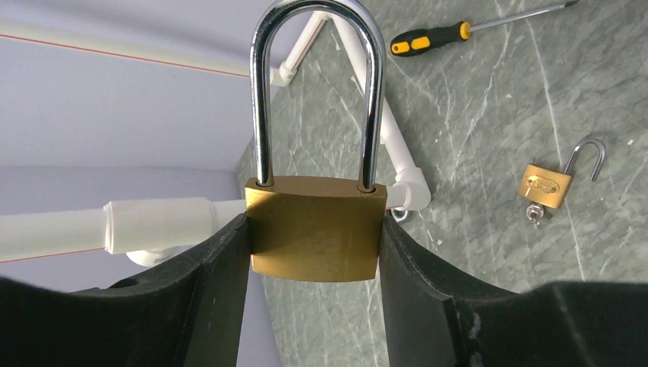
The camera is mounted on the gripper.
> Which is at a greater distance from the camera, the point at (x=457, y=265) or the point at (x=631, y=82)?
the point at (x=457, y=265)
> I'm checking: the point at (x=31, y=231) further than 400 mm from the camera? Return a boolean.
false
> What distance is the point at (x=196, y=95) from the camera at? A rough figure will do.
671 mm
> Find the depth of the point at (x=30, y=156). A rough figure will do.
676 mm
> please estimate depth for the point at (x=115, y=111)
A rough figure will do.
644 mm
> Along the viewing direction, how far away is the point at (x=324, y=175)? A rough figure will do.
587 mm
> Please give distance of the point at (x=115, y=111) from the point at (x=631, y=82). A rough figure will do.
763 mm
